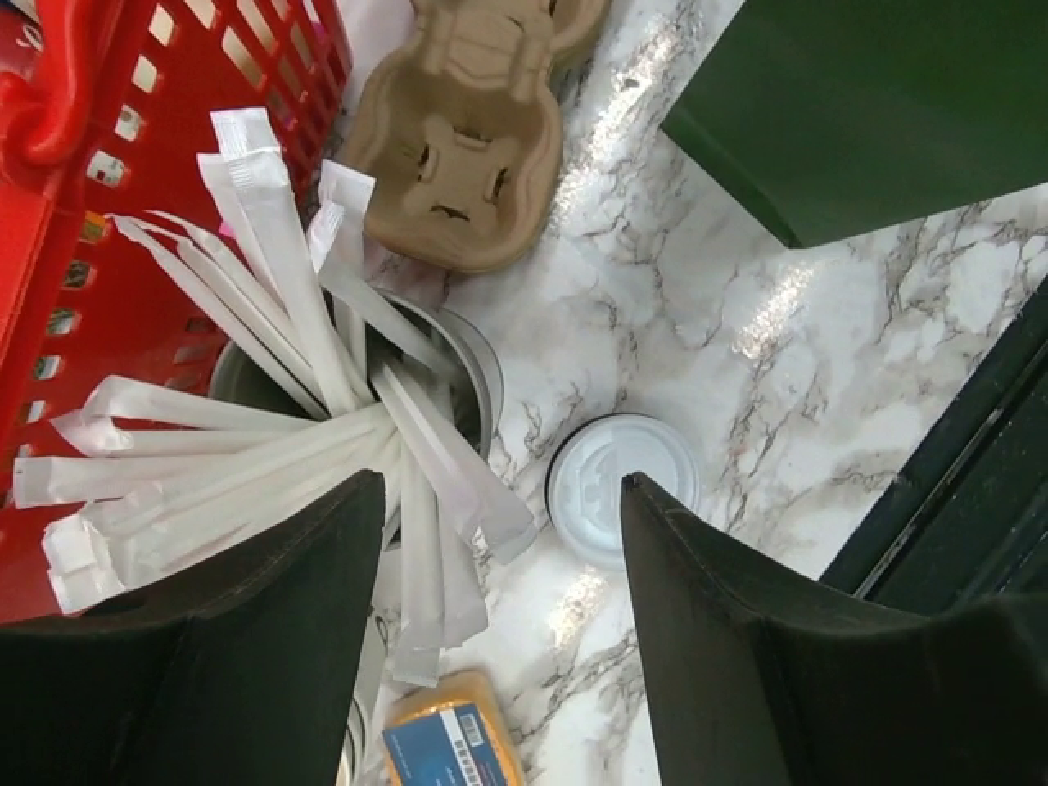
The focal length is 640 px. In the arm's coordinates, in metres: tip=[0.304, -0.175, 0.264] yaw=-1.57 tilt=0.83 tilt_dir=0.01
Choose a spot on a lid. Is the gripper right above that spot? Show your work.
Lid: pixel (616, 446)
Where the gripper would land: (520, 413)
Error right in the image ≈ 0.057 m
Error up in the image ≈ -0.018 m
Image right, in the arm's axes = (cos(yaw), sin(yaw)) = (cos(-1.57), sin(-1.57)) = (0.001, -1.000)
Image up, in the arm's axes = (-sin(yaw), cos(yaw)) = (1.000, 0.001)
Move = error right * image right + error up * image up = 0.057 * (0.001, -1.000) + (-0.018) * (1.000, 0.001) = (-0.018, -0.057) m
Target = tip + move = (0.304, -0.175) + (-0.018, -0.057) = (0.286, -0.232) m
Length of the move = sqrt((-0.018)^2 + (-0.057)^2) = 0.060 m
Lined up (within 0.02 m)? 0.060 >= 0.02, so no
